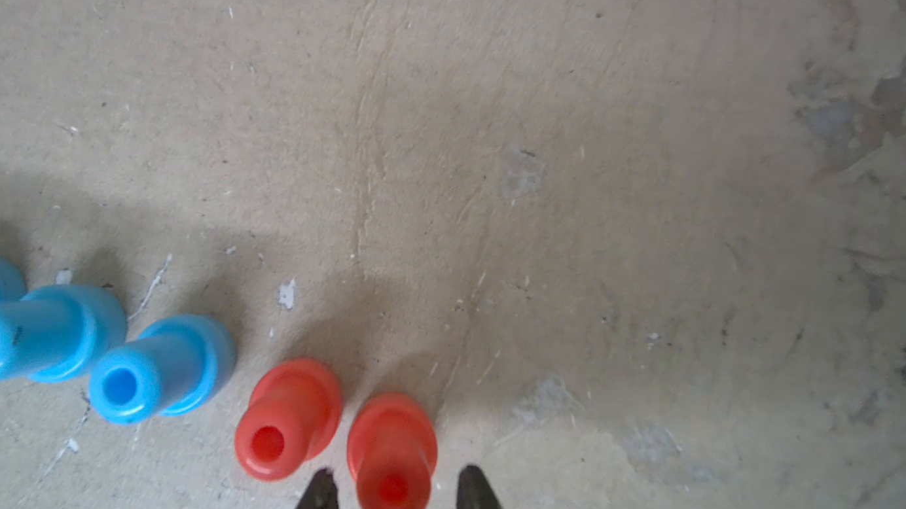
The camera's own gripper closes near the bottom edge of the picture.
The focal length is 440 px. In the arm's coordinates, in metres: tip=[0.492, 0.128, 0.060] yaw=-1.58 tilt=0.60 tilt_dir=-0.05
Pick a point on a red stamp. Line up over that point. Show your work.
Red stamp: pixel (390, 463)
Going straight down, the gripper lands at: (396, 483)
Error right in the image ~ -0.001 m
Error up in the image ~ 0.004 m
Image right, in the arm's axes = (cos(yaw), sin(yaw)) = (cos(-1.58), sin(-1.58)) = (-0.009, -1.000)
Image up, in the arm's axes = (-sin(yaw), cos(yaw)) = (1.000, -0.009)
Move = error right * image right + error up * image up = -0.001 * (-0.009, -1.000) + 0.004 * (1.000, -0.009) = (0.004, 0.001) m
Goal = tip + move = (0.492, 0.128) + (0.004, 0.001) = (0.496, 0.129) m
Length of the move = sqrt(0.004**2 + 0.001**2) = 0.004 m
Lined up before moving (within 0.02 m)? 0.004 < 0.02, so yes
